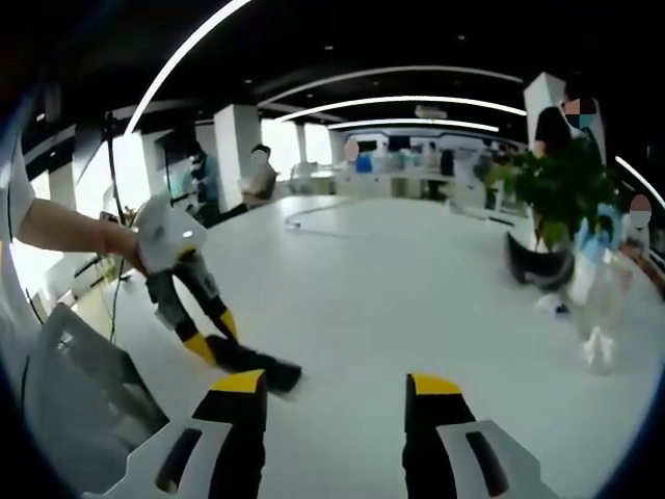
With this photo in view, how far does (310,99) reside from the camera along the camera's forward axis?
3.361 m

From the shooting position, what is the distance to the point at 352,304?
340mm

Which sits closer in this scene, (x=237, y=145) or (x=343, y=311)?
(x=343, y=311)

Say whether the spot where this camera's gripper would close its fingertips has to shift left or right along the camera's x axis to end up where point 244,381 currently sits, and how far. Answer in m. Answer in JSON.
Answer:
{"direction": "left", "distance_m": 0.054}

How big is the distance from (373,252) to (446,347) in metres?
0.302

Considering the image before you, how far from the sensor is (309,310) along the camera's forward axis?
33.5 cm

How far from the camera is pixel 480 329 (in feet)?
0.830

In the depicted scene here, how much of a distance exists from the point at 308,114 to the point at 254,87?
6.555ft

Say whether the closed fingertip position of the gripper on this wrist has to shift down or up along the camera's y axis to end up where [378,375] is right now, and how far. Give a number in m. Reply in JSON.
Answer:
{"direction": "down", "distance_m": 0.063}

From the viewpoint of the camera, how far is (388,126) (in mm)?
4201

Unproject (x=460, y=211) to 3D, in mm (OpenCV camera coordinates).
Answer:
(533, -242, 797)

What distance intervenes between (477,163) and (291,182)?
8.496 ft

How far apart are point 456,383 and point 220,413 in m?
0.230

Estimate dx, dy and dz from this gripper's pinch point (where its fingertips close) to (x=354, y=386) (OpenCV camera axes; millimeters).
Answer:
(11, 69, 83)

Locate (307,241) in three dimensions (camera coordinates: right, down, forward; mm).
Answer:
(-74, -74, 596)

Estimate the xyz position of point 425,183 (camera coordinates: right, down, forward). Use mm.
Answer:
(1399, -1310, 2994)

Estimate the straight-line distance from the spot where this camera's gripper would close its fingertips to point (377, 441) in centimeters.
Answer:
10.7

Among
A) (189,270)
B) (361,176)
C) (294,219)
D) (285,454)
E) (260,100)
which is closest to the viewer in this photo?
(285,454)

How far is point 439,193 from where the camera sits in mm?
2859

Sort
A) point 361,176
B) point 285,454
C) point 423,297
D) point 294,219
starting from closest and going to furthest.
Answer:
point 285,454 < point 423,297 < point 294,219 < point 361,176

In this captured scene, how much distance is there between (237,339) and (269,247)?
35.4 cm

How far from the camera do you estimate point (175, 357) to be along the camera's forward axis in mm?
243

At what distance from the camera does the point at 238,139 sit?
290.8 centimetres

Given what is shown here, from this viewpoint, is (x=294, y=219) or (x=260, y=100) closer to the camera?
(x=294, y=219)

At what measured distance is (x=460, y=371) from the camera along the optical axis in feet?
0.665

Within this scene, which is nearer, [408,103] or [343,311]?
[343,311]

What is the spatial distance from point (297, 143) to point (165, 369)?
5171mm
